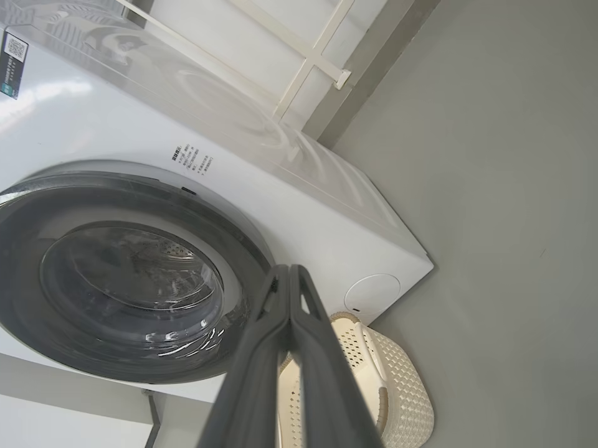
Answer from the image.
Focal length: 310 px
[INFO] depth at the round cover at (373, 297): 57 cm
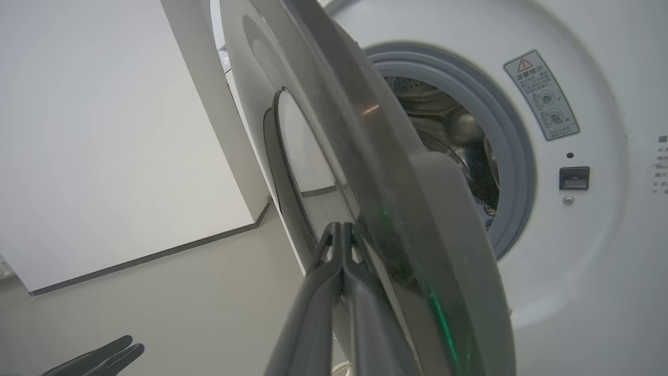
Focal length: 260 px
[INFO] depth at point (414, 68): 25 cm
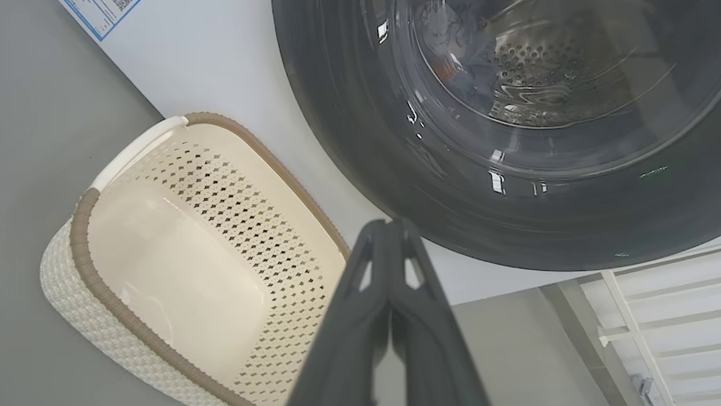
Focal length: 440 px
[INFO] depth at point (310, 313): 54 cm
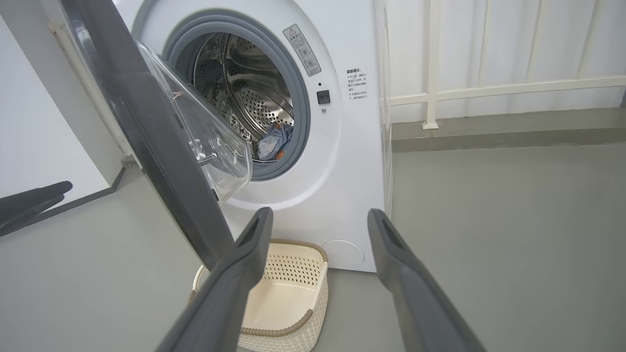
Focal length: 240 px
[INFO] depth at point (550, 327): 41 cm
